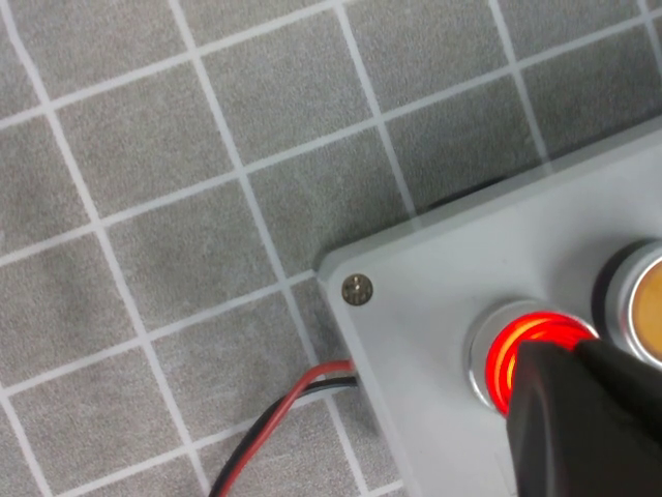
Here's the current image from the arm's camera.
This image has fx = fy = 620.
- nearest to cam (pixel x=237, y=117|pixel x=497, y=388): pixel x=497, y=388
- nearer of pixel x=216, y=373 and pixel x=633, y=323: pixel x=633, y=323
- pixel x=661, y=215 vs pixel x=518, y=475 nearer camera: pixel x=518, y=475
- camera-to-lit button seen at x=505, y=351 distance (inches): 5
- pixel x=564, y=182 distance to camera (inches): 6
